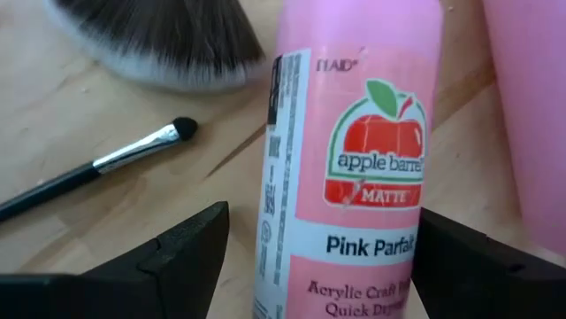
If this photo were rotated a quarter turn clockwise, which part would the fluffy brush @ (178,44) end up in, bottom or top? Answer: Top
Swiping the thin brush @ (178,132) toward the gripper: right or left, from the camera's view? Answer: Right
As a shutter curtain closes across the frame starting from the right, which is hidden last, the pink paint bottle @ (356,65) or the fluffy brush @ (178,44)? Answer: The fluffy brush
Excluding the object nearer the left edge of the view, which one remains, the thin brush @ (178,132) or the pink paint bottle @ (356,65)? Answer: The pink paint bottle
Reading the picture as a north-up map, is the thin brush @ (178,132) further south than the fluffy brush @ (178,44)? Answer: Yes
